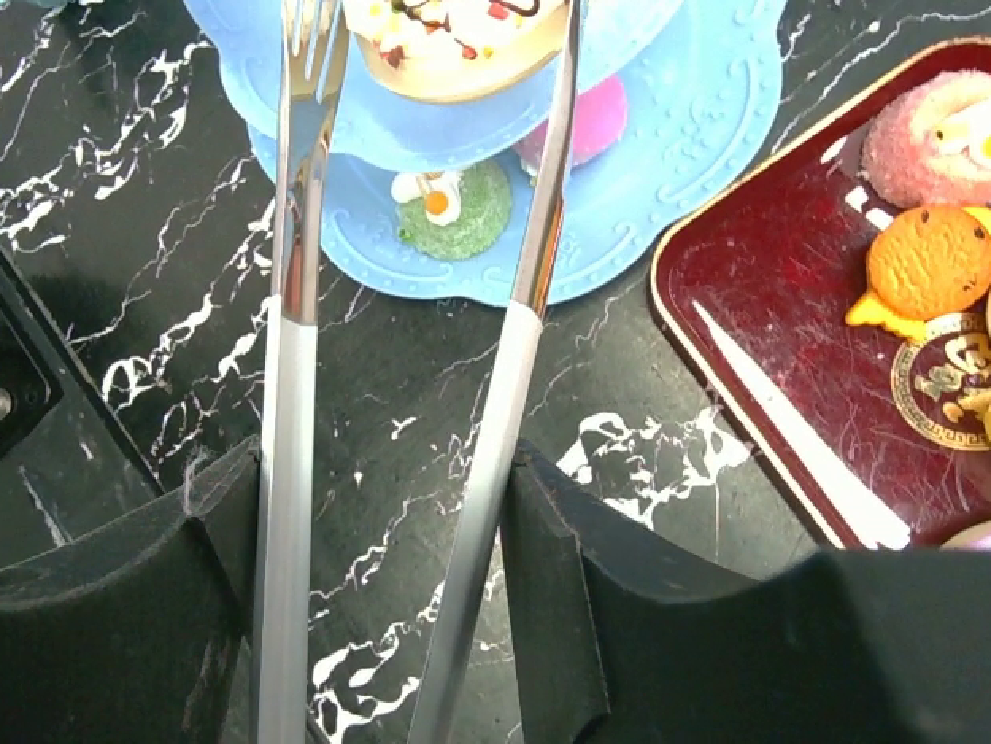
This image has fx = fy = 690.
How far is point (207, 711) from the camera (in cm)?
10.4
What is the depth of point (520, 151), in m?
0.318
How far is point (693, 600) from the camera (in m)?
0.052
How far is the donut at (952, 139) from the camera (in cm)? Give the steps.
Physical span ≈ 5.1 cm
Edges: (948, 72), (953, 204)
Apparent span = √((953 - 948)² + (204 - 72)²) = 132 px
Distance = focal length × physical span / apparent span = 690 × 5.1 / 132 = 26.7 cm
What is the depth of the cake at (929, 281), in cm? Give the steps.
Physical span ≈ 5.3 cm
Edges: (909, 340), (955, 207)
Apparent span = √((955 - 909)² + (340 - 207)²) = 141 px
Distance = focal length × physical span / apparent span = 690 × 5.3 / 141 = 25.9 cm
